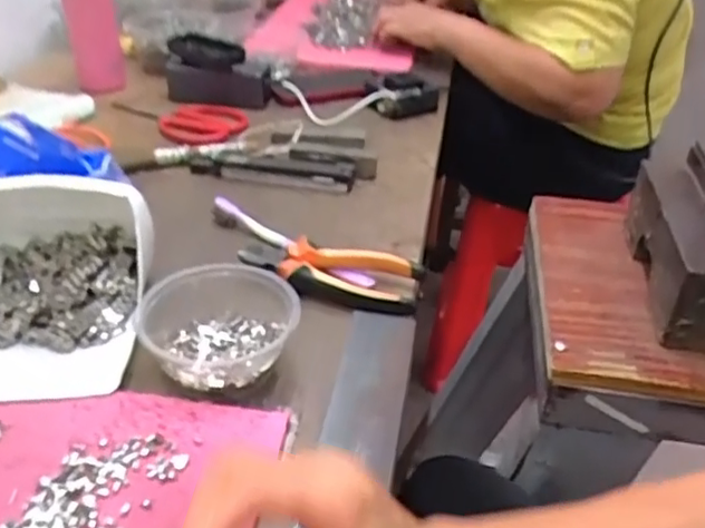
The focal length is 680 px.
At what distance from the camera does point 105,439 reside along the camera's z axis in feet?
1.368

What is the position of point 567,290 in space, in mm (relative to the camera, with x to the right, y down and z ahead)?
(201, 25, 642)

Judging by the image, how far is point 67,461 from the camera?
402mm

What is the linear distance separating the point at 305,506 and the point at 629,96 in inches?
38.76

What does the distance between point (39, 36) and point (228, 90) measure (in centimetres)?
38.7

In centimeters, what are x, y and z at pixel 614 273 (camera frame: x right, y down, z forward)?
(25.8, 0.9, 67.6)

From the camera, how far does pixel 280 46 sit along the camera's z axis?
3.220 feet

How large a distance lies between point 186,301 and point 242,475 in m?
0.227

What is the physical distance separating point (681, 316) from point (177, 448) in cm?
41.2

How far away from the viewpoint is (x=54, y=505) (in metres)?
0.376

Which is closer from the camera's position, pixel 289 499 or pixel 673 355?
pixel 289 499

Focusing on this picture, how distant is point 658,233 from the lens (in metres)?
0.636

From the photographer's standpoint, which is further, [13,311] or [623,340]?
[623,340]

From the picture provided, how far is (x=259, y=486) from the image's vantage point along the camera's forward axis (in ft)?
0.917

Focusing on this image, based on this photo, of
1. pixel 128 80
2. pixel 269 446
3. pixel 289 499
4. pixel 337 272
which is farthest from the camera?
pixel 128 80

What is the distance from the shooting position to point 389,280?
573mm

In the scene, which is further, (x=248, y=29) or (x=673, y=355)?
(x=248, y=29)

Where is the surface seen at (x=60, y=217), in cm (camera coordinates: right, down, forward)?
(-23.3, -3.7, 54.7)

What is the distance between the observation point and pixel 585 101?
0.973 m

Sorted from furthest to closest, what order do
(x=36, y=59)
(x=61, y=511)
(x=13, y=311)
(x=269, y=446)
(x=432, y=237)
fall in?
1. (x=432, y=237)
2. (x=36, y=59)
3. (x=13, y=311)
4. (x=269, y=446)
5. (x=61, y=511)

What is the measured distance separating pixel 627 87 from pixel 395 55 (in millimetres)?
359

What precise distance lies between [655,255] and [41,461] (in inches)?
20.79

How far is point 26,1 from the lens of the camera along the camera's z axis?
1.044m
